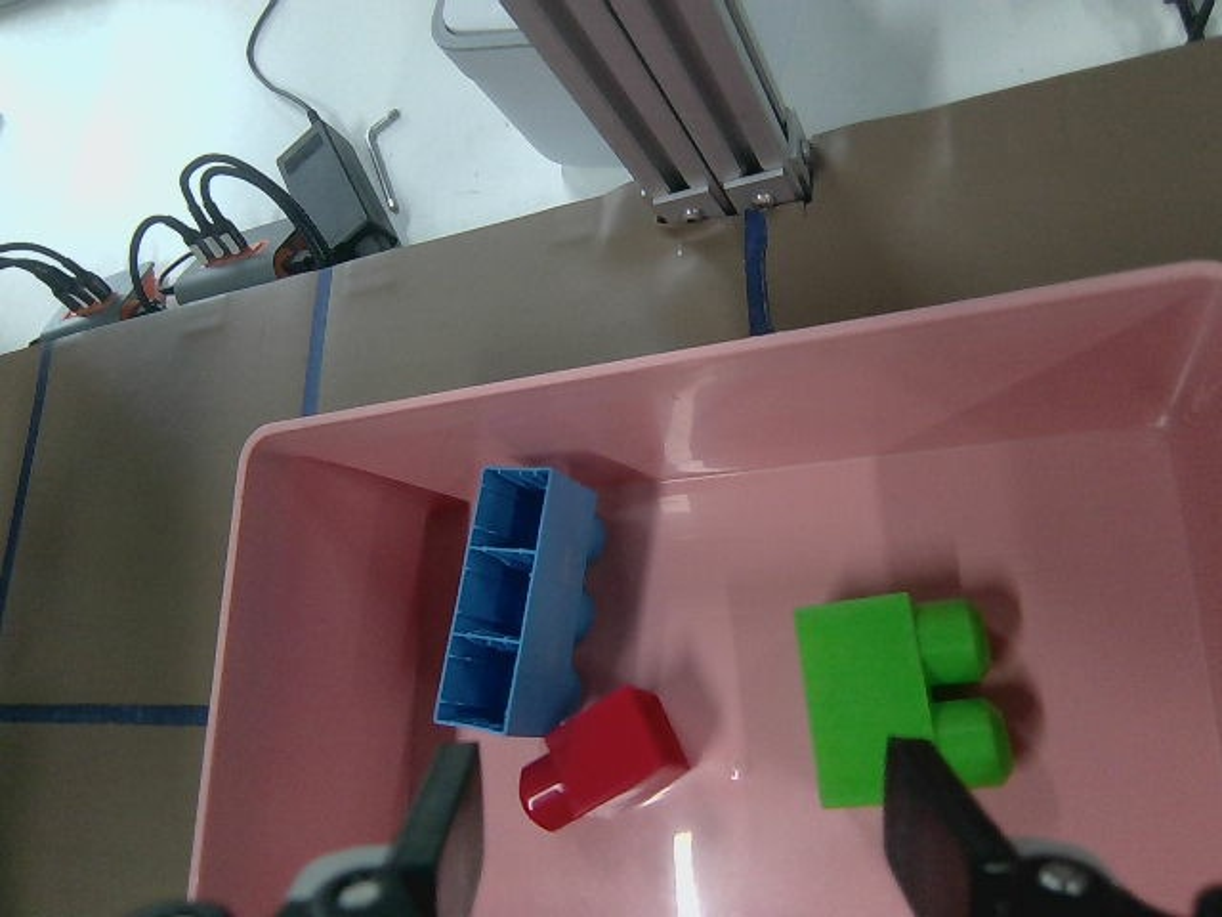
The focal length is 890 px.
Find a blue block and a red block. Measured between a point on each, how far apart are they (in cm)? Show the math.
Blue block: at (516, 639), depth ≈ 34.3 cm
Red block: at (617, 753), depth ≈ 32.3 cm
Difference in the image plane ≈ 5.4 cm
Depth difference = 34.3 − 32.3 = 2.0 cm
Total distance = √(difference in the image plane² + depth difference²) = √(5.4² + 2.0²) = 5.8 cm
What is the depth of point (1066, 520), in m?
0.302
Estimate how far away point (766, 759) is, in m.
0.326
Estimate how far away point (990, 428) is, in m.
0.306
